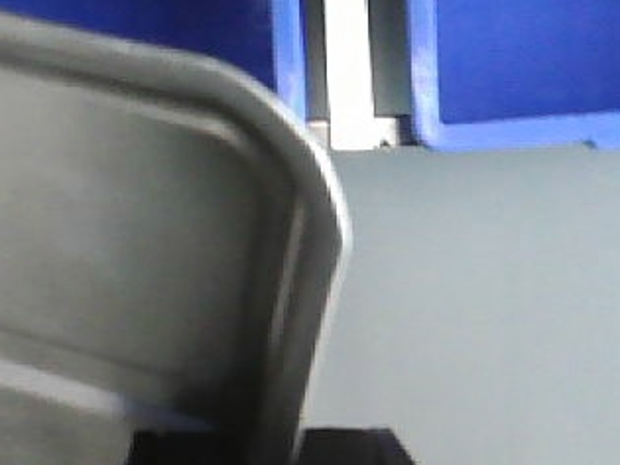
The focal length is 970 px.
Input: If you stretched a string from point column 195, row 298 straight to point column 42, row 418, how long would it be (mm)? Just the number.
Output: 33
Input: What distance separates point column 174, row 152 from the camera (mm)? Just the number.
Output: 118
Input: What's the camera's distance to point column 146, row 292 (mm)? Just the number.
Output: 132
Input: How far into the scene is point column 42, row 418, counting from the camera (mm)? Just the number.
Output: 142
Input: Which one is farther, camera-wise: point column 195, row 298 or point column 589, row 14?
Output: point column 589, row 14
